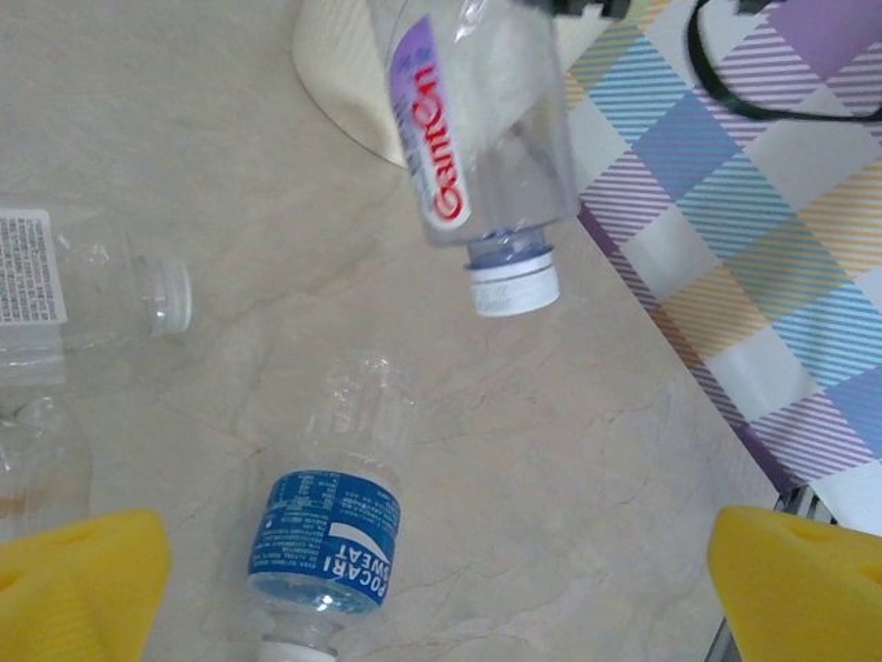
alignment offset from the gripper axis to the bin at x=336, y=76 (cm; use signs: + is right and up) ... -7.9, 6.8
the blue-labelled bottle at x=334, y=505 fingertip range (cm) ... 15.0
sideways move to the white-labelled bottle at x=61, y=283 (cm; count right as positive) ... -15.8
gripper approach offset of the white-labelled bottle at x=61, y=283 (cm) ... 14.6
the bin at x=336, y=76 camera depth (cm) ... 44.4
